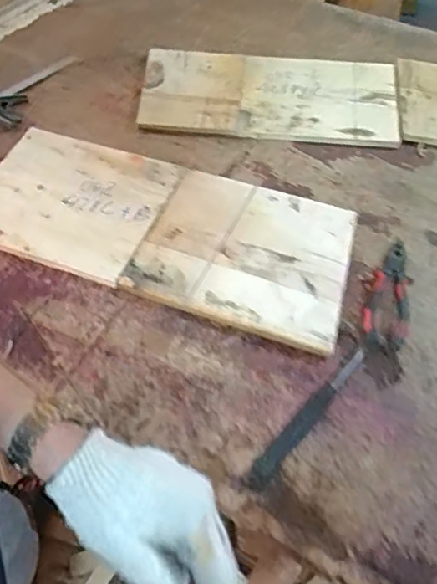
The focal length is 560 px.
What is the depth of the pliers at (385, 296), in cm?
74.1
